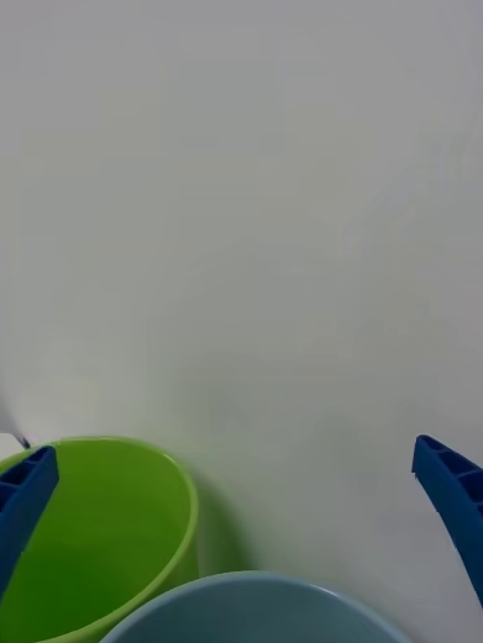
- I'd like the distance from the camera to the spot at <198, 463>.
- 34.9 centimetres
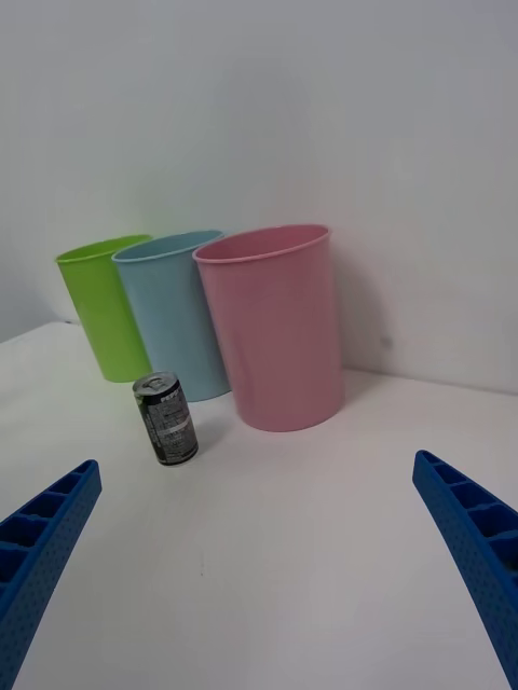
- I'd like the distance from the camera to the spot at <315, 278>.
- 46.4 centimetres
